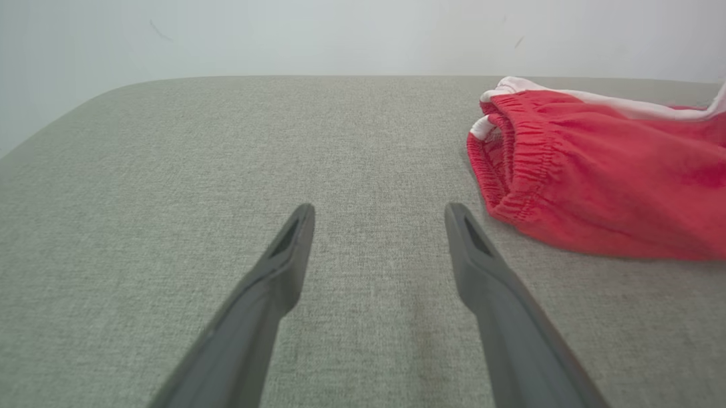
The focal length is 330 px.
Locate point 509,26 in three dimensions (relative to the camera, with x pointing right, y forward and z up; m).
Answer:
(0.239, 0.506, 0.288)

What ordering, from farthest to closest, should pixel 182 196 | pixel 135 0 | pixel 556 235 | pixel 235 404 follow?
pixel 135 0
pixel 182 196
pixel 556 235
pixel 235 404

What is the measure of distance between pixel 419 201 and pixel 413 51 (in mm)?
423

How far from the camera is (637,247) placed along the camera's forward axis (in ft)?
0.529

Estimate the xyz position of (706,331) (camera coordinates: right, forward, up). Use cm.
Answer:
(16.4, 13.8, -6.1)

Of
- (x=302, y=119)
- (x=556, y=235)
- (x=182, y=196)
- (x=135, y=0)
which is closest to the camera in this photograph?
(x=556, y=235)

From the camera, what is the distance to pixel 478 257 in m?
0.082

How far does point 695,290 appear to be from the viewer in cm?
15.2

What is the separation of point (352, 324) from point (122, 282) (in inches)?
4.85

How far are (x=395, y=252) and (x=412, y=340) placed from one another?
0.047 metres

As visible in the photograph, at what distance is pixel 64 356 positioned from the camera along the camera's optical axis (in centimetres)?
14.4

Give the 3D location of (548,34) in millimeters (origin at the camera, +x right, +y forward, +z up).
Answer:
(305, 510, 280)

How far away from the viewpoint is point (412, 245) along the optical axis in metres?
0.176

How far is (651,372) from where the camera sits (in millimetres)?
129

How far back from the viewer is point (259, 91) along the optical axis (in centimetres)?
34.3

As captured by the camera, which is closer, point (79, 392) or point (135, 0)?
point (79, 392)

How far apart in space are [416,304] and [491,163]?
4.31 inches

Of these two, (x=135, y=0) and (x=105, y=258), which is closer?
(x=105, y=258)

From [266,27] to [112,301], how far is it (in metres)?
0.489

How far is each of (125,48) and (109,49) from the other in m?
0.029

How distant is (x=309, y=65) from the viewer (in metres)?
0.554

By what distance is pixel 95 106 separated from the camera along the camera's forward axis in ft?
1.148
